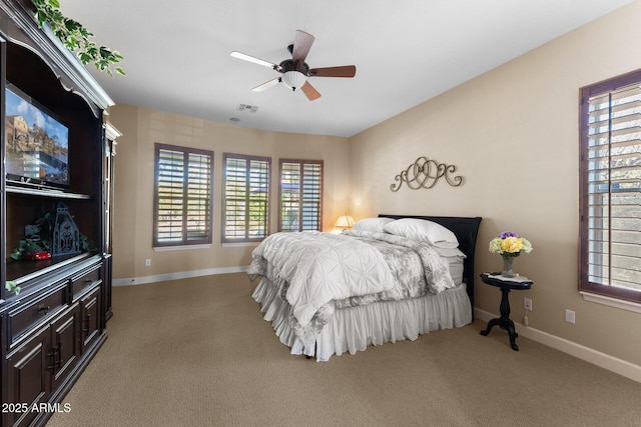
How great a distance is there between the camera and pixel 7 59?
1.67 m

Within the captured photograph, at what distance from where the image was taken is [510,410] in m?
1.79

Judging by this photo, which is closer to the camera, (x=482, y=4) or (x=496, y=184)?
(x=482, y=4)

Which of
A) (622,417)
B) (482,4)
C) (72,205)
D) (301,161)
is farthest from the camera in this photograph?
(301,161)

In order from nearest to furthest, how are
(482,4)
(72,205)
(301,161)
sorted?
(482,4)
(72,205)
(301,161)

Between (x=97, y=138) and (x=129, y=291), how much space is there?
2.65 metres

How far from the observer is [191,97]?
13.4 feet

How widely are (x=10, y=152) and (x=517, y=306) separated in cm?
453

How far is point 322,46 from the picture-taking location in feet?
9.06

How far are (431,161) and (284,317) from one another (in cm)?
301

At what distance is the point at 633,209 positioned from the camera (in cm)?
213

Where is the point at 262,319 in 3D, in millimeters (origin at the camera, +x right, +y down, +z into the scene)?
(-689, 1270, 3215)

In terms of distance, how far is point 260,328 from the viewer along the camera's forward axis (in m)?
2.97

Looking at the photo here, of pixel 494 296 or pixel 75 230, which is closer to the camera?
pixel 75 230

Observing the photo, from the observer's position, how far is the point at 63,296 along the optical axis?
1.90 meters

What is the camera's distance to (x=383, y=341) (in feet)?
8.81

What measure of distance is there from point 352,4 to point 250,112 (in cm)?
287

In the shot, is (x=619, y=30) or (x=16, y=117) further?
(x=619, y=30)

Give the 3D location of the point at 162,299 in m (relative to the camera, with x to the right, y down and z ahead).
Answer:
(-2.25, 1.23, 3.83)

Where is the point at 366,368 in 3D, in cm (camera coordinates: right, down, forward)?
(38, 130, 226)

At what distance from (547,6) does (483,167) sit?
158 centimetres

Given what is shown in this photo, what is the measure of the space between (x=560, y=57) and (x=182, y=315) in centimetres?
490

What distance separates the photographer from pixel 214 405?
181cm
